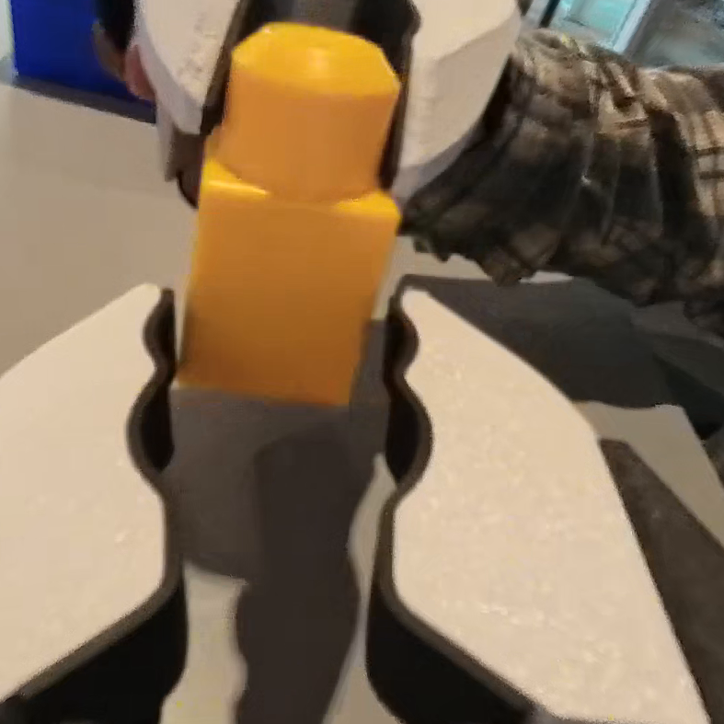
Prompt: Could you estimate how much farther the blue bin at (57,5) is from the camera than the surface at (578,491)? (Unit: meters)
Response: 0.373 meters

Prompt: Guess how far the yellow block at (286,234) is from the lens. (Unit: meters)
Response: 0.112 meters

Prompt: Distance of the surface at (234,28) from the lens? (Unit: meters)
Response: 0.116 meters

Prompt: Which object, the surface at (234,397) or the surface at (51,511), has more distance to the camera?
Response: The surface at (234,397)

Prompt: Would the surface at (547,453) be farther from the viewpoint than the surface at (86,63)?
Response: No

Prompt: I want to know how far the surface at (408,698) is from the camera. (Unit: meters)
Response: 0.075 meters

